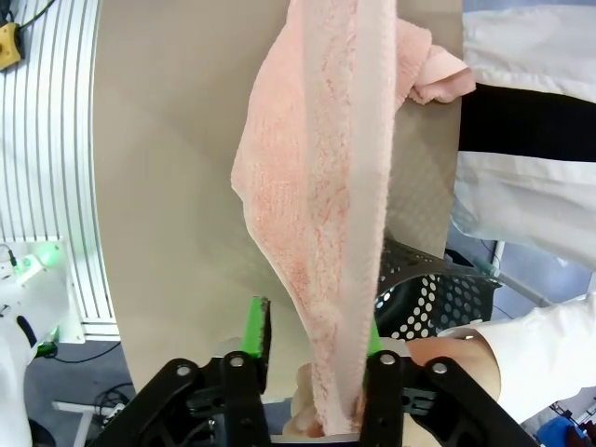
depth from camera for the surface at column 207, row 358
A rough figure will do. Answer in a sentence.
The surface at column 207, row 358 is at a depth of 22 inches.
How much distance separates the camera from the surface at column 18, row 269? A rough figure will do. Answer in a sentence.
Along the camera's viewing axis, the surface at column 18, row 269 is 19 inches out.
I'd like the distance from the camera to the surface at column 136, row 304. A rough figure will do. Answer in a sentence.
The distance between the camera and the surface at column 136, row 304 comes out to 19 inches.
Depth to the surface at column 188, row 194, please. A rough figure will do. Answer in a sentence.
The camera is separated from the surface at column 188, row 194 by 18 inches.
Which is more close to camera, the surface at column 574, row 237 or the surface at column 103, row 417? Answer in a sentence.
Of the surface at column 574, row 237 and the surface at column 103, row 417, the lower depth value goes to the surface at column 574, row 237.
